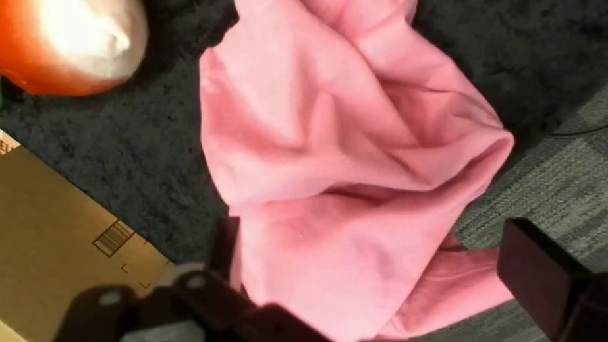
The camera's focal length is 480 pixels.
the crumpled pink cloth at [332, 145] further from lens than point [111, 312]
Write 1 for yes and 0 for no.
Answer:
1
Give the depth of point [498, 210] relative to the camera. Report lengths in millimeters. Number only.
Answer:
1257
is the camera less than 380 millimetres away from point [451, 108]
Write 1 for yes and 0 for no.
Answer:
1
